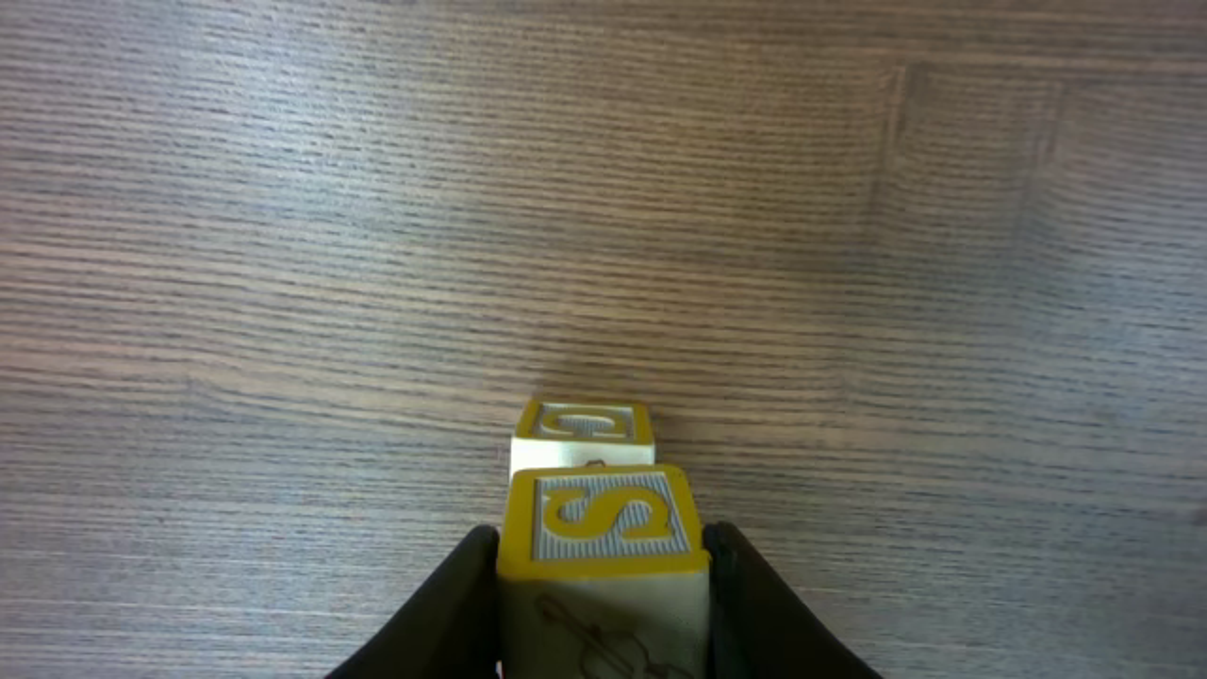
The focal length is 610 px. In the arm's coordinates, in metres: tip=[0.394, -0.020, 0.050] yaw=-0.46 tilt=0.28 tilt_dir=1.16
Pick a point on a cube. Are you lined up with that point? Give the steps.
Cube: at (600, 568)
Where the gripper would land: (599, 557)
Offset right in the picture: about 0.001 m
Offset up in the picture: about 0.006 m
Picture right, in the arm's axes = (cos(yaw), sin(yaw)) = (cos(-0.46), sin(-0.46)) = (0.896, -0.444)
Picture up, in the arm's axes = (-sin(yaw), cos(yaw)) = (0.444, 0.896)
Move = offset right * picture right + offset up * picture up = 0.001 * (0.896, -0.444) + 0.006 * (0.444, 0.896) = (0.004, 0.005) m
Target = tip + move = (0.394, -0.020) + (0.004, 0.005) = (0.398, -0.015) m
Distance to move = sqrt(0.004^2 + 0.005^2) = 0.006 m
Lined up (within 0.02 m)? 0.006 < 0.02, so yes
